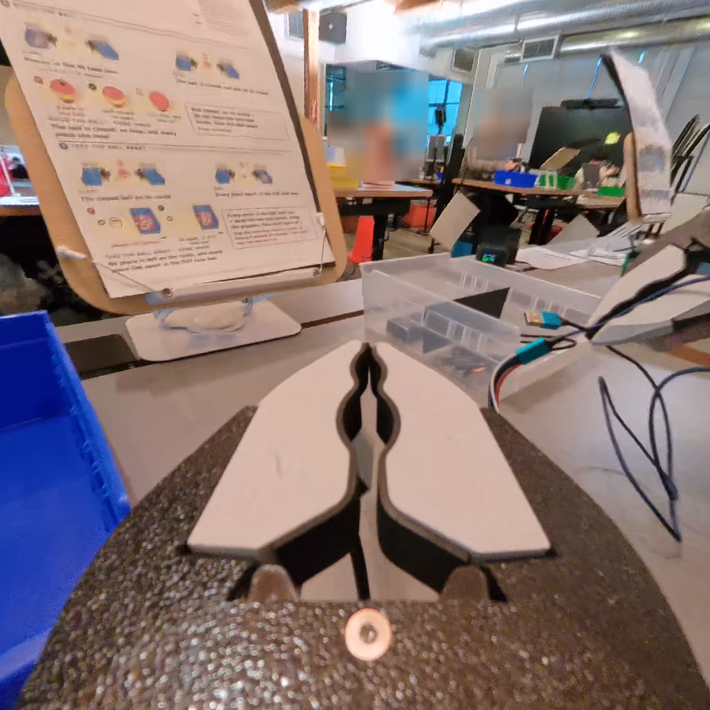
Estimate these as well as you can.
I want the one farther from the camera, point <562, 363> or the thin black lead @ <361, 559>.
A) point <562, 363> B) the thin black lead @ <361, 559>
A) point <562, 363>
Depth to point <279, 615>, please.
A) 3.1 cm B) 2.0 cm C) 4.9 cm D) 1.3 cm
C) 4.9 cm
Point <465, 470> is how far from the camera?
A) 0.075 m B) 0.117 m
A) 0.075 m
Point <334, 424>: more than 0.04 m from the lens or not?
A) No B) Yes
B) Yes
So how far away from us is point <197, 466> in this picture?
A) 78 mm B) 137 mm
A) 78 mm
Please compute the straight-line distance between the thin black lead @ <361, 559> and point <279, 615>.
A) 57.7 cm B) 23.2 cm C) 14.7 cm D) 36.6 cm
B) 23.2 cm
